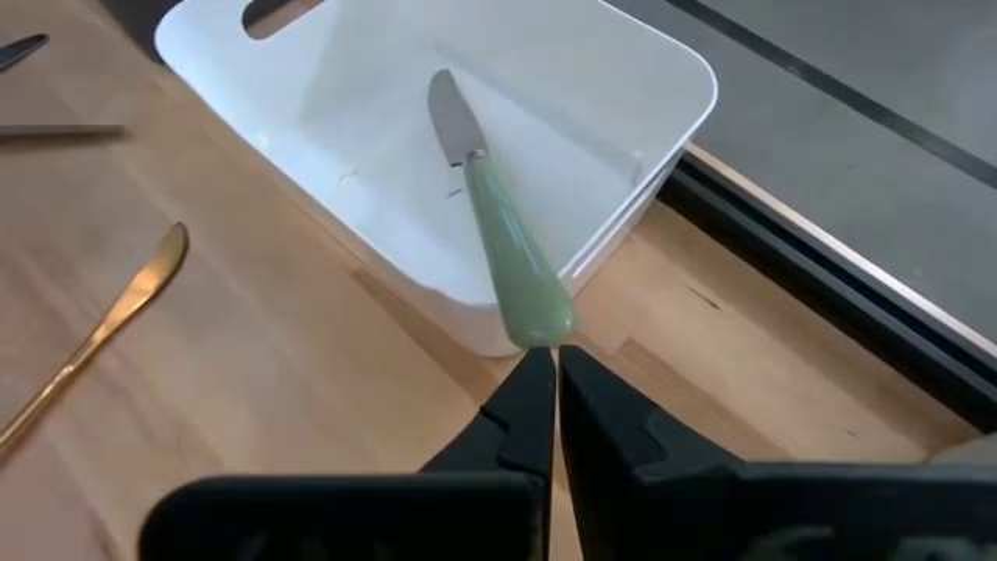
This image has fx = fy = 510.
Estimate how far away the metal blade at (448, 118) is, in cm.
26.2
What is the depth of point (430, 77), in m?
0.294
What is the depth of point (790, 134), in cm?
142.9
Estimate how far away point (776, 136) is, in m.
1.426
